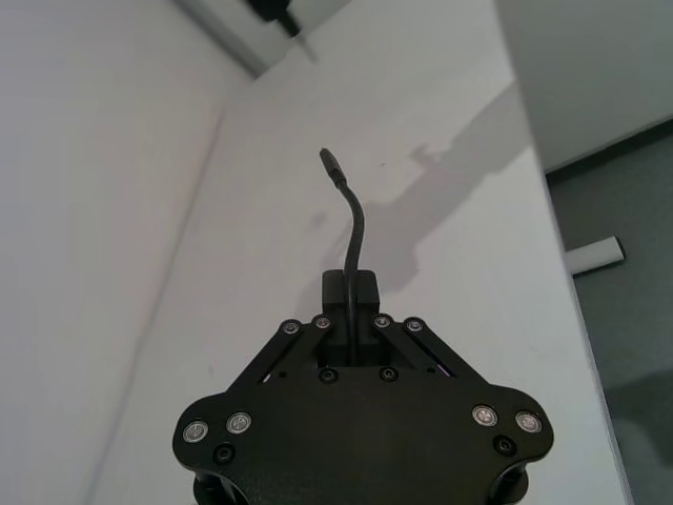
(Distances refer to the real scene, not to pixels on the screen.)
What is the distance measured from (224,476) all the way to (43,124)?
2.155 feet

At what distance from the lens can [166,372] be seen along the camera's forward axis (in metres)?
0.499

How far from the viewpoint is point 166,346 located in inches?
21.16

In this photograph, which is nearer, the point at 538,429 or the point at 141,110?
the point at 538,429

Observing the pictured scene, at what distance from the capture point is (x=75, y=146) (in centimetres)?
60.3

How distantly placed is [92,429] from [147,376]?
0.083 m

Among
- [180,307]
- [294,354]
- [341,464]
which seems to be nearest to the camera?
[341,464]

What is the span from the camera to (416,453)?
94 millimetres

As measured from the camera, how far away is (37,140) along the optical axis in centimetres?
55.6

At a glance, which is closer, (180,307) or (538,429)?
(538,429)

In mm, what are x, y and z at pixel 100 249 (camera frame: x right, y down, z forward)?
(-336, -6, 587)

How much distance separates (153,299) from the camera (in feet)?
2.079

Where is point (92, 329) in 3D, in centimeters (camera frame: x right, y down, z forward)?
(-31.8, 9.8, 53.5)

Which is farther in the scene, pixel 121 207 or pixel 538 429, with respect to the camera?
pixel 121 207

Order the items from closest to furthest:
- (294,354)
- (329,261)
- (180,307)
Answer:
(294,354)
(329,261)
(180,307)

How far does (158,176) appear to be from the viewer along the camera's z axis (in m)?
0.729

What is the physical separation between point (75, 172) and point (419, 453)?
0.655m

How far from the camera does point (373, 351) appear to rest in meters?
0.147

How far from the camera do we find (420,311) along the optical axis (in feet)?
1.095

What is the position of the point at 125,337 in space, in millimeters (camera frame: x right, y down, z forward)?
(-292, 115, 572)

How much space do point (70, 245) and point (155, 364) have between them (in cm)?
19.8

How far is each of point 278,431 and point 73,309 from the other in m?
0.533

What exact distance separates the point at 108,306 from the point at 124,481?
0.786 feet
